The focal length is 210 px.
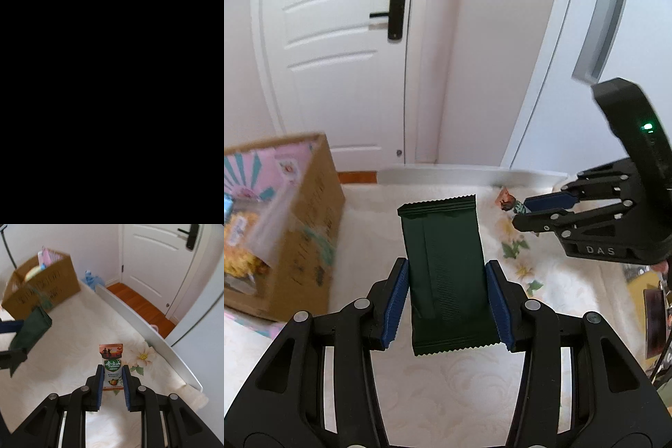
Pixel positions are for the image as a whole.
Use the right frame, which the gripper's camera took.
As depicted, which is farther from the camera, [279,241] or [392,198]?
[392,198]

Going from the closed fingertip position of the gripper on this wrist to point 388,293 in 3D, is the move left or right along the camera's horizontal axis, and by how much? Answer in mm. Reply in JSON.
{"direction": "left", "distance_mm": 26}

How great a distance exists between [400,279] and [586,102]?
29.8 cm

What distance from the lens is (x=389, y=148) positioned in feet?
3.77

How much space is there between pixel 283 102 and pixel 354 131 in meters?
0.48

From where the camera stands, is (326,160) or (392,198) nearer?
(326,160)

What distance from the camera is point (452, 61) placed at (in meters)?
0.64

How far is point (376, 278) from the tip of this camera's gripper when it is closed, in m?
0.10

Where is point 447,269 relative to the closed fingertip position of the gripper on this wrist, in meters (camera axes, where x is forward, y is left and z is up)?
(-0.015, 0.000, 0.001)

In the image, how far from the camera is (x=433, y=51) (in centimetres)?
70.2

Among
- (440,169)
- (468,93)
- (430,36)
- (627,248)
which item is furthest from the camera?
(430,36)

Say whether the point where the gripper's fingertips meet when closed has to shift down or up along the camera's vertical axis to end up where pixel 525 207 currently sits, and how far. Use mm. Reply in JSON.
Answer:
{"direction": "up", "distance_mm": 42}

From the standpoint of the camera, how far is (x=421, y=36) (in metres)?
0.63

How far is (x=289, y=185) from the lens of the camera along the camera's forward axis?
0.20 m

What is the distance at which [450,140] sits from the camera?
29.06 inches

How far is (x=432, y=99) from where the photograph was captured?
2.995ft

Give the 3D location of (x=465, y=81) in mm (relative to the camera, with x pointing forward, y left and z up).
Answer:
(478, -47, 384)

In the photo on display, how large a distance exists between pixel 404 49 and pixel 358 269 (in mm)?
931

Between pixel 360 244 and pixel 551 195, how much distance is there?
8.00 inches

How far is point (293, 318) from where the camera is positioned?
62 millimetres

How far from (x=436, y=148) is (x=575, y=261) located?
1098mm

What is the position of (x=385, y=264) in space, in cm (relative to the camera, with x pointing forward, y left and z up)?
(21.0, 6.4, -4.2)

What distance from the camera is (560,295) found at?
211 millimetres

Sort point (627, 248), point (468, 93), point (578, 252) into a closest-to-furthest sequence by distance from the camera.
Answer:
point (627, 248), point (578, 252), point (468, 93)

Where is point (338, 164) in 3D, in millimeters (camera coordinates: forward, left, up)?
(1192, 699, 373)

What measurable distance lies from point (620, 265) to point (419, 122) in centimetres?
108.3
